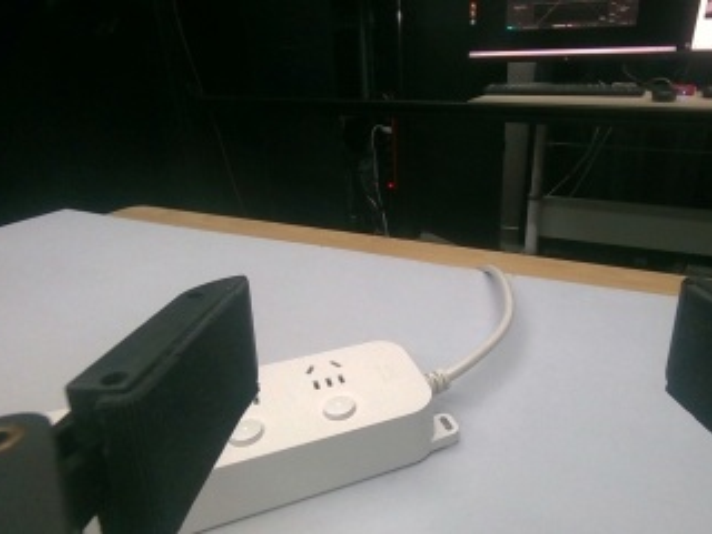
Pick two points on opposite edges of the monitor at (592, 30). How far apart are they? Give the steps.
Real size ≈ 65.0 cm
Edges: (472, 30), (690, 30)
Apparent size = 690 - 472 = 218 px
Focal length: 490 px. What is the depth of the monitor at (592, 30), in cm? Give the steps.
Distance from the camera = focal length × real size / apparent size = 490 × 65.0 / 218 = 146.1 cm
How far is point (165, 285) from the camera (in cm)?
42.9
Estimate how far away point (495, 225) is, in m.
2.175
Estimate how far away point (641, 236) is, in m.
1.712
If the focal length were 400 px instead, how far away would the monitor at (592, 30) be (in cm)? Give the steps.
Distance from the camera = focal length × real size / apparent size = 400 × 65.0 / 218 = 119.3 cm
